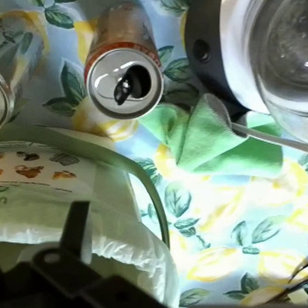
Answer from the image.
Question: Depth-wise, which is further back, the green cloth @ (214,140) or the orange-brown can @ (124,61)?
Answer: The green cloth is further away.

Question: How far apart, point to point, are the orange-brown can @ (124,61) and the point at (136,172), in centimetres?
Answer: Somewhere around 13.5 centimetres.

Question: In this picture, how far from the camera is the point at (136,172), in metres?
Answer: Estimated at 0.393 metres.

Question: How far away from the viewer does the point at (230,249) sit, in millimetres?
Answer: Close to 591 millimetres.

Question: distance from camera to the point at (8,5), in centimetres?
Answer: It's roughly 40.6 centimetres from the lens.

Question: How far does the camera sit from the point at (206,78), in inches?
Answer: The depth is 17.0 inches.

